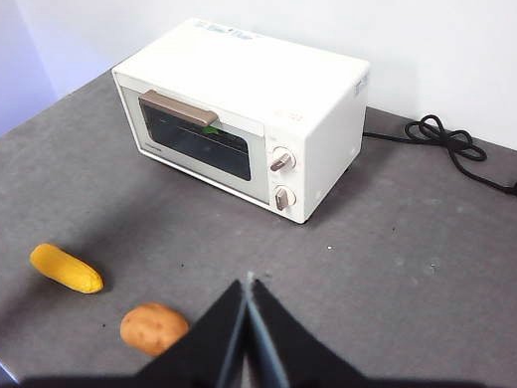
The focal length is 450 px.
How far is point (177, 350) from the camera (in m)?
0.088
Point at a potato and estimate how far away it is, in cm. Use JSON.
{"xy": [153, 328], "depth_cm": 56.7}
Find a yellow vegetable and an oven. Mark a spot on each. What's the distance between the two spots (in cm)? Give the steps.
Yellow vegetable: pixel (66, 267), depth ≈ 66.3 cm
Oven: pixel (251, 77), depth ≈ 67.7 cm
Difference in the image plane ≈ 39.5 cm
Depth difference = 67.7 - 66.3 = 1.4 cm
Straight-line distance = sqrt(difference in the image plane^2 + depth difference^2) = sqrt(39.5^2 + 1.4^2) = 39.5 cm
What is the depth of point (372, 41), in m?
0.833
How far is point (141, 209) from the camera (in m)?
0.778
